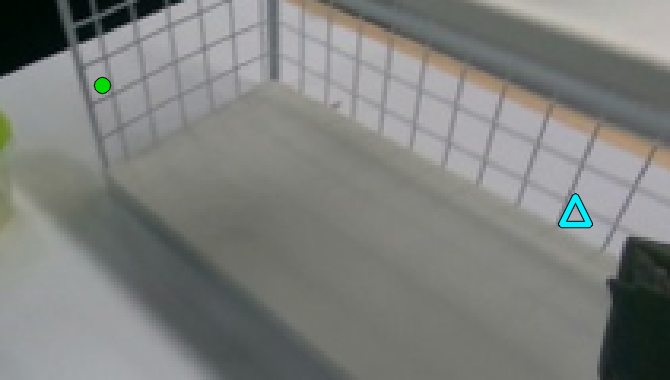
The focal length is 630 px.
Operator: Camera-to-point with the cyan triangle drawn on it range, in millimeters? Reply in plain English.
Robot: The image puts the point with the cyan triangle drawn on it at a depth of 404 mm.
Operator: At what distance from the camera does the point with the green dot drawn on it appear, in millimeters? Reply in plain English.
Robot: Measured from the camera, the point with the green dot drawn on it is 497 mm away.
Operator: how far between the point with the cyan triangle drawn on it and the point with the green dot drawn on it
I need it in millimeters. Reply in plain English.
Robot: The vector from the point with the cyan triangle drawn on it to the point with the green dot drawn on it has a length of 358 mm.
